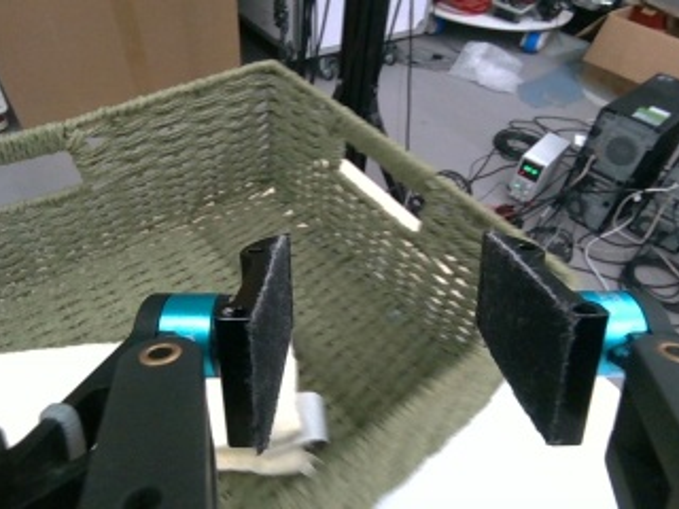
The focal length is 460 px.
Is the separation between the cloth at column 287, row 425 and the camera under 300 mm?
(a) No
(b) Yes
b
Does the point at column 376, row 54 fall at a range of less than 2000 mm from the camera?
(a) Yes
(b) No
a
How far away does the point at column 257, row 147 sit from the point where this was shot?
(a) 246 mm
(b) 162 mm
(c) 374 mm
c
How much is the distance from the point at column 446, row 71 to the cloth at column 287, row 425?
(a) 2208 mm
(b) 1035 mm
a
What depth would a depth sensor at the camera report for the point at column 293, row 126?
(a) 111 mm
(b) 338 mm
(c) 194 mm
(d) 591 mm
b
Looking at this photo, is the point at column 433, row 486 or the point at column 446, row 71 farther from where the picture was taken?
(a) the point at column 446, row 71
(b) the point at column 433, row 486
a
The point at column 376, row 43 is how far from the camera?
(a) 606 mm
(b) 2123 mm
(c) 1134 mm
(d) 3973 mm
c
